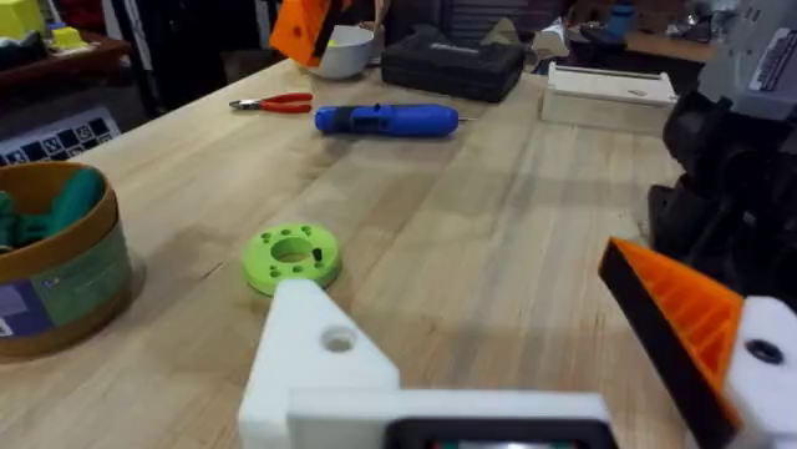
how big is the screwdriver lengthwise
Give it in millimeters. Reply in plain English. Somewhere around 206 mm.
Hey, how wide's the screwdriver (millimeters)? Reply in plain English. Around 43 mm across.
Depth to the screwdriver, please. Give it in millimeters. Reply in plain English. The camera is 641 mm from the screwdriver.
